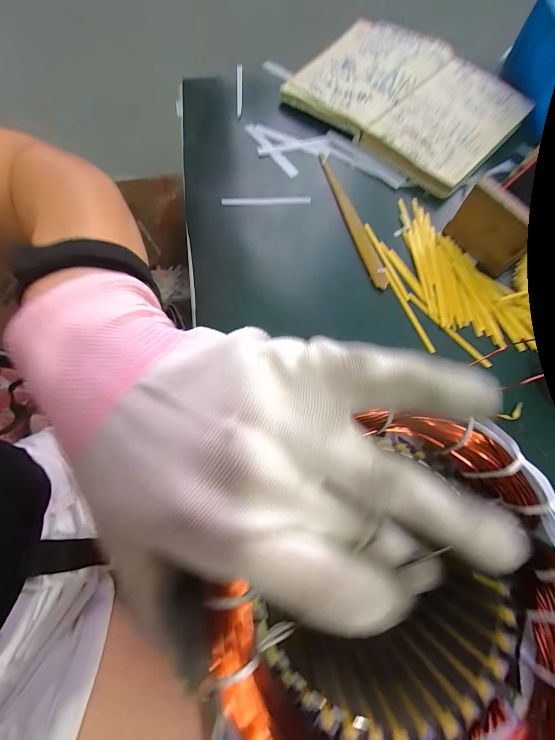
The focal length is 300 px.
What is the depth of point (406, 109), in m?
0.415
